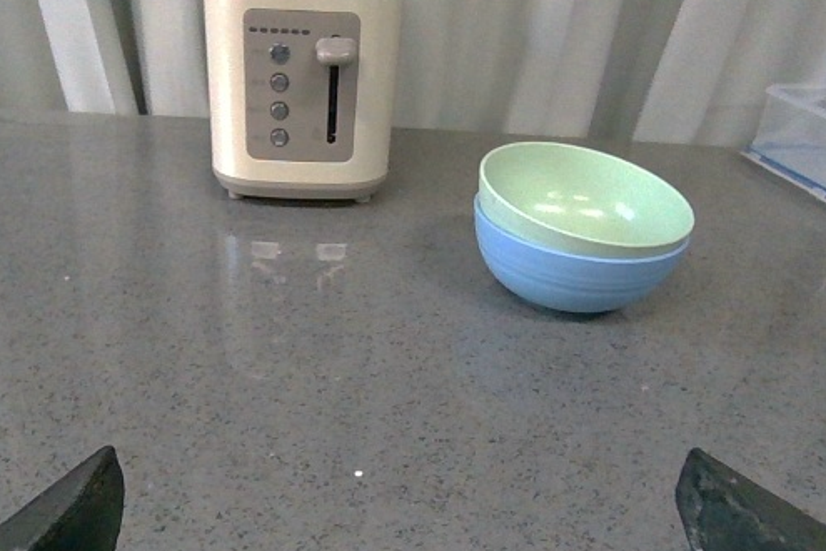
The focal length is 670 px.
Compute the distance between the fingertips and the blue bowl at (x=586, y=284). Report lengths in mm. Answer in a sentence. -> From the end effector fingertips to the blue bowl it is 327 millimetres.
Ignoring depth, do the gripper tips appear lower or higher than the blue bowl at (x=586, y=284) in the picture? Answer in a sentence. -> The gripper tips are lower in the picture.
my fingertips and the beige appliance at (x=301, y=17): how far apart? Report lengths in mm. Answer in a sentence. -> The separation between the fingertips and the beige appliance measures 449 millimetres.
